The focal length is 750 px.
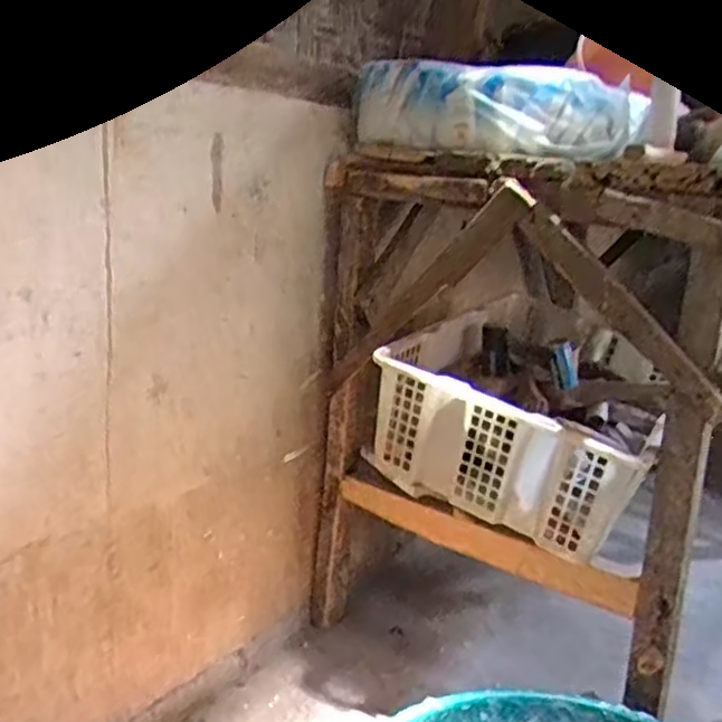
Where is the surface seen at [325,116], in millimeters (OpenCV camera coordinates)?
(-45, -310, 949)

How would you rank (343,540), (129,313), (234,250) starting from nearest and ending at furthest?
(129,313), (234,250), (343,540)

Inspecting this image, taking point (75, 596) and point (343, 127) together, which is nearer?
point (75, 596)

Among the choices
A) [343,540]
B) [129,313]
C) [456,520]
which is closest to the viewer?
[129,313]

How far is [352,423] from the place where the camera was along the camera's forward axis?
1062mm

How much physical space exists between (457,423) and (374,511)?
24.1cm

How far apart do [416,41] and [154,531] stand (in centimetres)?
88.7

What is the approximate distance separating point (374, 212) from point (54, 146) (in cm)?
42.6

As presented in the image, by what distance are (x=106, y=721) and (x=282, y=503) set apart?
1.123 feet

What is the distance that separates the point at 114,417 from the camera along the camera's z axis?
797mm

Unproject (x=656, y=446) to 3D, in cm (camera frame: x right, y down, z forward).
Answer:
(32.4, 9.4, 81.9)

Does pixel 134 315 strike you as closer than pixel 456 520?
Yes

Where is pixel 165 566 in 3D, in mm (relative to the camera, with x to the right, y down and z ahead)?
(-232, 244, 889)

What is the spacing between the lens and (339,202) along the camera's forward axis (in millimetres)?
1009

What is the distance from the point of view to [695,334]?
2.480 feet

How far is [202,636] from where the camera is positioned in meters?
0.961

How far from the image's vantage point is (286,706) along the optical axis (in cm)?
100.7

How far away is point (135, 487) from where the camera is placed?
0.837 metres

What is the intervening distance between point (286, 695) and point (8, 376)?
1.972 feet

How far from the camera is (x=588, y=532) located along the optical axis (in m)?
0.867

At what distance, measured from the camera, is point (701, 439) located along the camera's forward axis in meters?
0.781

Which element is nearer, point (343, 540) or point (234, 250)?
point (234, 250)

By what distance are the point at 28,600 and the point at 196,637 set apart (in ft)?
0.872
